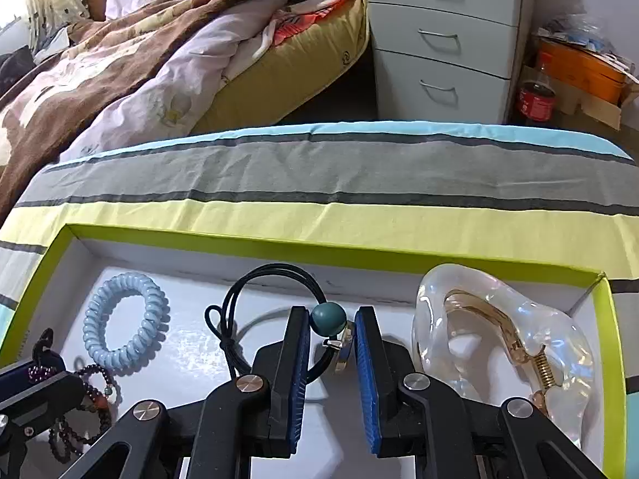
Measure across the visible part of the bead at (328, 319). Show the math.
True size ≈ 1.3 cm
Opposite edges: (328, 302), (328, 337)
Size in the image = 337 − 302 = 35 px
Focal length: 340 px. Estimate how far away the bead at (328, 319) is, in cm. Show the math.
Depth = focal length × true size ÷ size in the image = 340 × 1.3 ÷ 35 = 12.6 cm
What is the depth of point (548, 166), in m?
0.177
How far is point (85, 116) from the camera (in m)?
0.450
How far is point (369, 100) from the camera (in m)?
1.016
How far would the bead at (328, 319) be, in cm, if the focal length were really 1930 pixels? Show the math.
Depth = focal length × true size ÷ size in the image = 1930 × 1.3 ÷ 35 = 71.7 cm
